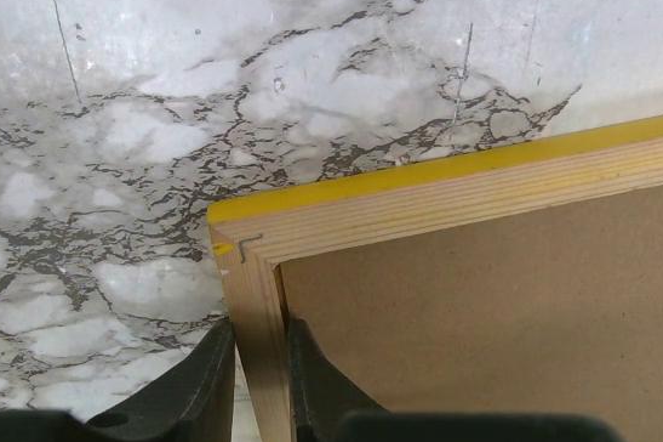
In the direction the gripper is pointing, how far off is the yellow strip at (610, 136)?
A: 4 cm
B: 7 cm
A: 4 cm

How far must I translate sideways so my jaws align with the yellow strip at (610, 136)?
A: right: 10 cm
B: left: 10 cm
A: right: 10 cm

